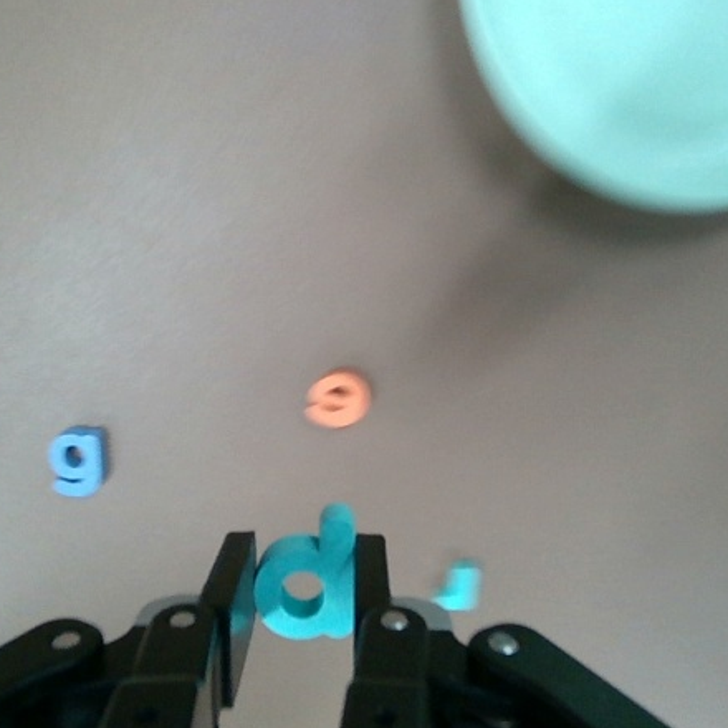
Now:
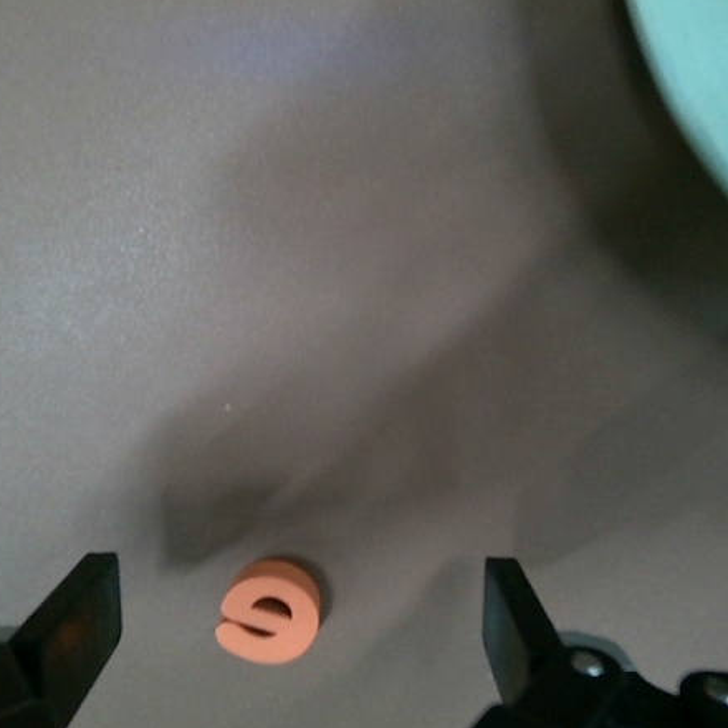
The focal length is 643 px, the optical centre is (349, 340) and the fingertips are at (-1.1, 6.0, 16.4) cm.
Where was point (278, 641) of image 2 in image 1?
[344, 412]
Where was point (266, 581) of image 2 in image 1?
[335, 379]
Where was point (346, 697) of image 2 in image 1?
[387, 446]
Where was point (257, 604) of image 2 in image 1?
[329, 392]
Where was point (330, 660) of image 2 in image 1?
[376, 424]
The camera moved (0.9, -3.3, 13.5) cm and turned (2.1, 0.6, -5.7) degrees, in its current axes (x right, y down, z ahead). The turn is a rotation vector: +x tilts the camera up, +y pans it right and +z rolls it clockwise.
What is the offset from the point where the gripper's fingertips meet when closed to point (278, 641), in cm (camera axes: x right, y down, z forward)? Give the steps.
Same point in image 1: (344, 412)
Lens distortion: small
With the camera's turn undone = (344, 412) rotated by (-2.1, -0.6, 5.7) degrees = (329, 435)
Shift in y = 435 − 641 = -206 px
Pixels from centre = 435 − 340 = 95 px
Depth = (focal length × move down − pixels from centre × move ahead) / shift = (643 × (-3.3) − 95 × 13.5) / (-206) = (-2121.9 − 1282.5) / (-206) = -3404.4 / (-206) = 16.5 cm
Right of the camera = (x − centre x) × depth / focal length = (278 − 349) × 16.5 / 643 = -1.8 cm
Down from the camera = (y − centre y) × depth / focal length = (641 − 340) × 16.5 / 643 = 7.7 cm
Offset = (right, down, depth) − fingertips = (-1.8, 7.7, 16.5) − (-1.1, 6.0, 16.4) = (-0.7, 1.7, 0.1) cm
Between the fingers? no
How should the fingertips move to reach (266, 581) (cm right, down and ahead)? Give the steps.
Same point in image 1: (335, 379)
Lens distortion: small
With the camera's turn undone = (335, 379) rotated by (-2.1, -0.6, 5.7) degrees = (323, 401)
Shift in y = 401 − 581 = -180 px
Pixels from centre = 401 − 340 = 61 px
Depth = (focal length × move down − pixels from centre × move ahead) / shift = (643 × (-3.3) − 61 × 13.5) / (-180) = (-2121.9 − 823.5) / (-180) = -2945.4 / (-180) = 16.4 cm
Right of the camera = (x − centre x) × depth / focal length = (266 − 349) × 16.4 / 643 = -2.1 cm
Down from the camera = (y − centre y) × depth / focal length = (581 − 340) × 16.4 / 643 = 6.1 cm
Offset = (right, down, depth) − fingertips = (-2.1, 6.1, 16.4) − (-1.1, 6.0, 16.4) = (-1.0, 0.1, 0.0) cm
Between the fingers? yes
